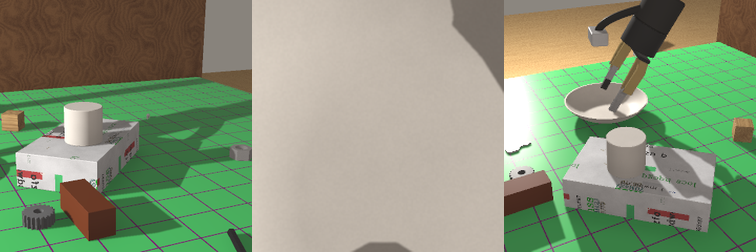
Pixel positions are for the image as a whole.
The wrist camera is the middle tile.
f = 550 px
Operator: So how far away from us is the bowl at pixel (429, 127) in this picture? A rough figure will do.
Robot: 14 centimeters.
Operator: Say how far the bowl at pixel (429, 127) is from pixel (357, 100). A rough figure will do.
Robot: 2 centimeters.
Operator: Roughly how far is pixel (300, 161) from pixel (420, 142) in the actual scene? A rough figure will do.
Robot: 3 centimeters.
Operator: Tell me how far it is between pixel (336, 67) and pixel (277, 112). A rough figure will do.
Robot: 2 centimeters.
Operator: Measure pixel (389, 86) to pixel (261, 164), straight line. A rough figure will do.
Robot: 4 centimeters.
